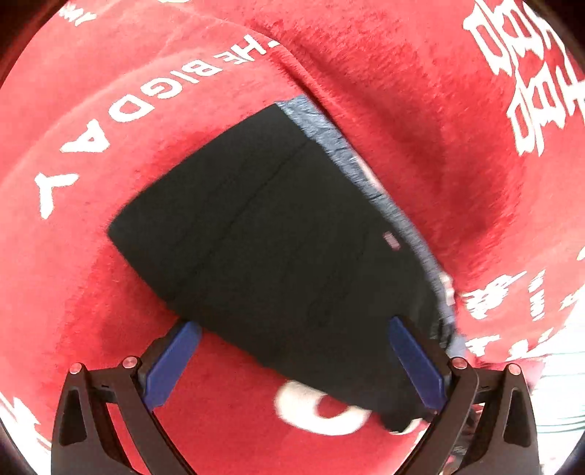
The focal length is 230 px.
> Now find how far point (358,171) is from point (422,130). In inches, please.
3.4 inches
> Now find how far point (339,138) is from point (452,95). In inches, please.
5.4 inches
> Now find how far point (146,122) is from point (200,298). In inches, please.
5.5 inches
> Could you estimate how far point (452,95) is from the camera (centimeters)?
14.1 centimeters
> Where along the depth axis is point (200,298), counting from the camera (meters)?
0.110 meters
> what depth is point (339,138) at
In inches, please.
8.6 inches
